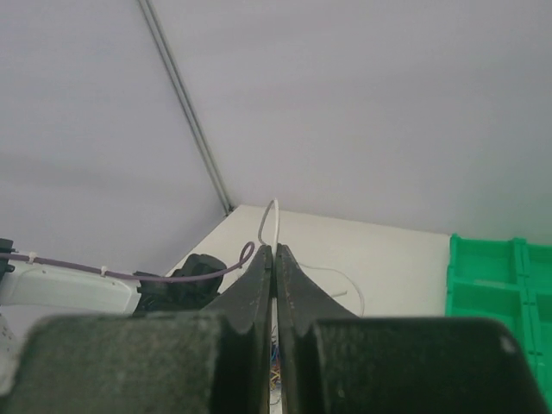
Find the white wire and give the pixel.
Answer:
(274, 216)

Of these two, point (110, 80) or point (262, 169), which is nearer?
point (110, 80)

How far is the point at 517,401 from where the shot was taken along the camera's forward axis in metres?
0.029

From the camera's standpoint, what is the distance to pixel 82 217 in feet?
2.806

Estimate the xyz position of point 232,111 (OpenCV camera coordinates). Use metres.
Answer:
(-0.131, -0.294, 0.989)

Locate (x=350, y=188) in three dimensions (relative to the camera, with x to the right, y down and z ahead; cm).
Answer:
(20.0, -6.3, 91.8)

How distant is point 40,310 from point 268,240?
0.605 m

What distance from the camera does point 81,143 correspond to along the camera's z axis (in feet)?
2.718

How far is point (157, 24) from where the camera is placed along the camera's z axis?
94.2cm

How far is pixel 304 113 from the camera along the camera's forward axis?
858 millimetres

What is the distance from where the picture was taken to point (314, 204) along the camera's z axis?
40.60 inches

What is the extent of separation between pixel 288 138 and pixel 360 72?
27.6 centimetres

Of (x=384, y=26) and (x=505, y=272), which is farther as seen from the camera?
(x=505, y=272)

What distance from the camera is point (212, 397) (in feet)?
0.106

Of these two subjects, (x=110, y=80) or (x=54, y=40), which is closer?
(x=54, y=40)

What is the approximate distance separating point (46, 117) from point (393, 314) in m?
0.879

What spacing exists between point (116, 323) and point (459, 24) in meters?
0.723

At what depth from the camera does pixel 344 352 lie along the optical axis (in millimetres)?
31
